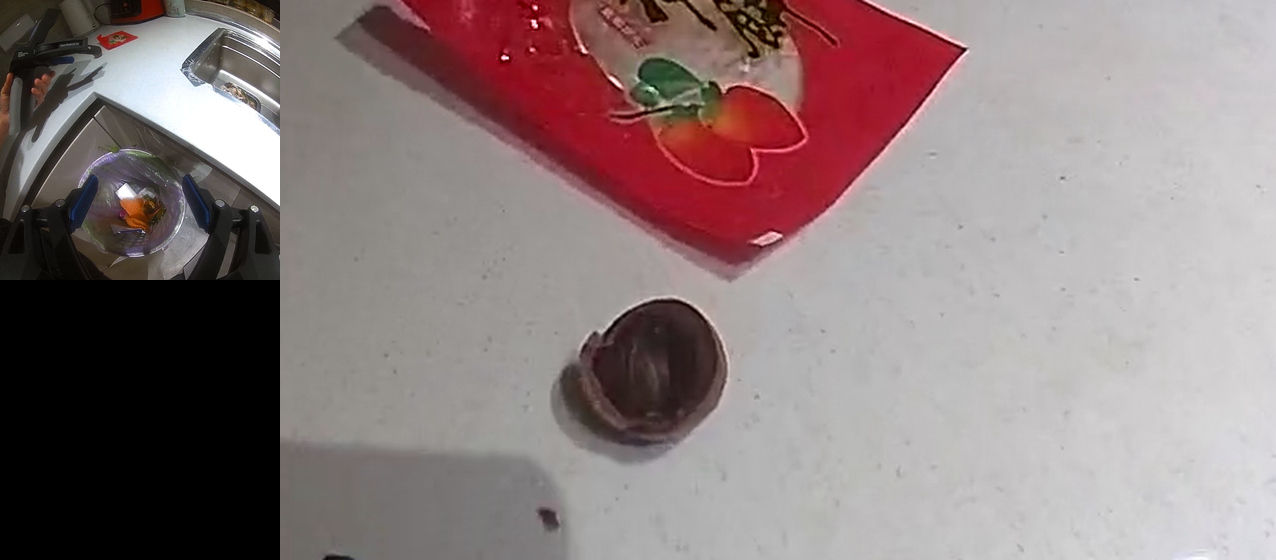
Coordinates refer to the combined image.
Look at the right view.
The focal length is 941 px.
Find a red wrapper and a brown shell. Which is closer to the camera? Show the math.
Red wrapper: pixel (659, 56), depth ≈ 20.5 cm
Brown shell: pixel (648, 372), depth ≈ 15.7 cm
Comparison: 15.7 < 20.5
Closer to the camera: brown shell
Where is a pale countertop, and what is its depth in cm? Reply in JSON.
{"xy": [1088, 94], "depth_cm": 23.0}
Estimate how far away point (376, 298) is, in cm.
17.0
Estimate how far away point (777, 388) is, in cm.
17.1
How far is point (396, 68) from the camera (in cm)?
20.4
